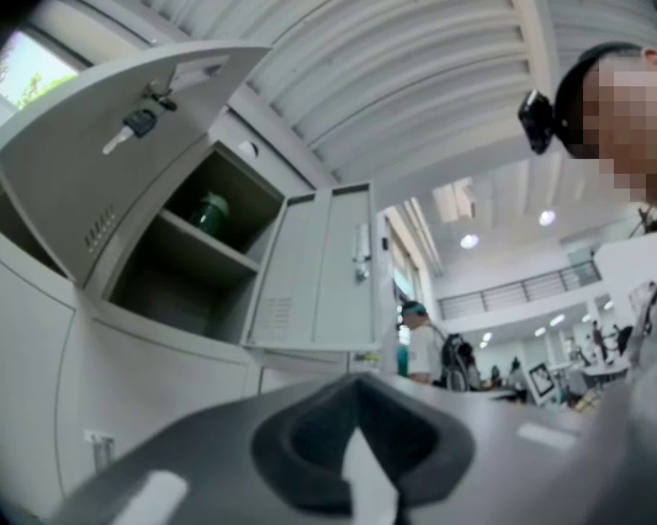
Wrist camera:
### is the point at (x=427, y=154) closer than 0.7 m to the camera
No

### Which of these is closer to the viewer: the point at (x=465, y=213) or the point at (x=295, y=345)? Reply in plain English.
From the camera's viewpoint, the closer of the point at (x=465, y=213) and the point at (x=295, y=345) is the point at (x=295, y=345).

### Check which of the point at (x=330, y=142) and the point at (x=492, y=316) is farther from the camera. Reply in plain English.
Between the point at (x=330, y=142) and the point at (x=492, y=316), the one lying at greater depth is the point at (x=492, y=316).

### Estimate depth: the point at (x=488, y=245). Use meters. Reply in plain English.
The distance between the lens and the point at (x=488, y=245) is 4.68 m.

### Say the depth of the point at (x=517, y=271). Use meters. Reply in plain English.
The depth of the point at (x=517, y=271) is 4.13 m.

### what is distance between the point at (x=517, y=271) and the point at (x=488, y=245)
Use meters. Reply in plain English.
A straight line from the point at (x=517, y=271) to the point at (x=488, y=245) would be 1.28 m long.

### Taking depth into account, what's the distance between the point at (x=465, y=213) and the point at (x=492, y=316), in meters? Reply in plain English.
Measured point to point, the point at (x=465, y=213) and the point at (x=492, y=316) are 3.36 m apart.

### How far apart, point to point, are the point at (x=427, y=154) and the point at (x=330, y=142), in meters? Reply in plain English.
The Euclidean distance from the point at (x=427, y=154) to the point at (x=330, y=142) measures 0.74 m.

